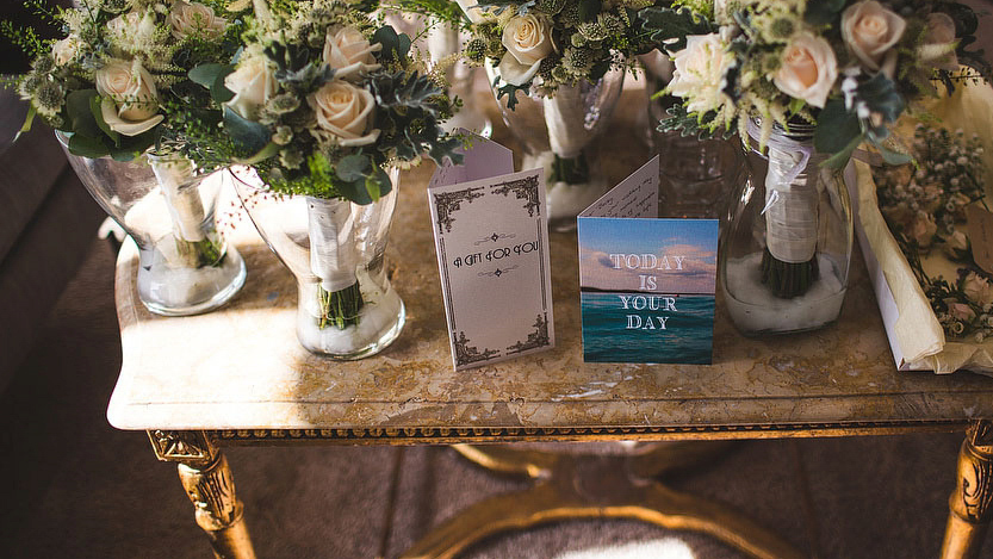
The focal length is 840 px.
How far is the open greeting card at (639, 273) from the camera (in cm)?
106.5
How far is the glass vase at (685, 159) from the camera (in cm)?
147.0
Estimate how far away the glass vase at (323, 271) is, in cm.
112.0
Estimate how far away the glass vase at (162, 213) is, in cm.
125.0
